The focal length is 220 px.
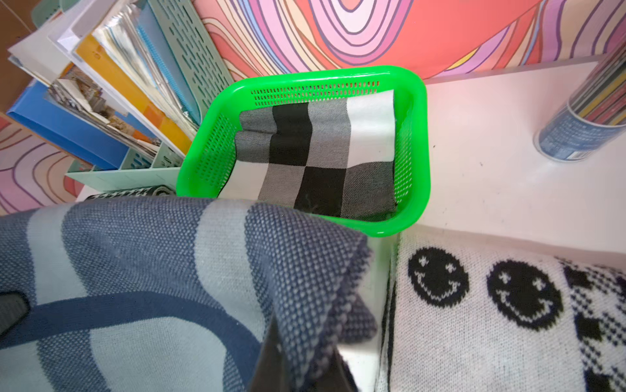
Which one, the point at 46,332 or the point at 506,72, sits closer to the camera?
the point at 46,332

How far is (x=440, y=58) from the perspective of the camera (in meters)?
0.440

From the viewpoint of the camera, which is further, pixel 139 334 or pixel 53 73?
pixel 53 73

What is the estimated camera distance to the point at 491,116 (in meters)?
0.380

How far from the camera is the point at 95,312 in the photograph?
0.519ft

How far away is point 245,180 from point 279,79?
0.629ft

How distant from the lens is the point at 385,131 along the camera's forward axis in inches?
15.88

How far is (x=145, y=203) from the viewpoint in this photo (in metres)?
0.133

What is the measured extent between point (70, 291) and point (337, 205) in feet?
1.021

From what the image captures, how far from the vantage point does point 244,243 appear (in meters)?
0.102

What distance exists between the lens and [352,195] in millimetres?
368

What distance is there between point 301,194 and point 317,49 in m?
0.291

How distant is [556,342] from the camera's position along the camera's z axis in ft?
0.699

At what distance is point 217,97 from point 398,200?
0.383 meters

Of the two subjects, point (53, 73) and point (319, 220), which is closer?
point (319, 220)

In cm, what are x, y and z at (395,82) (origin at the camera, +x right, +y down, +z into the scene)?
(15.1, -17.1, 35.4)

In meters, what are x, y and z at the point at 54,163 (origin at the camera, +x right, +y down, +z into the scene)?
(-0.663, -0.081, 0.585)

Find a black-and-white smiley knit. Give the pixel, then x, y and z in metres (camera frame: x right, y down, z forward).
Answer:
(474,322), at (0.184, 0.126, 0.233)
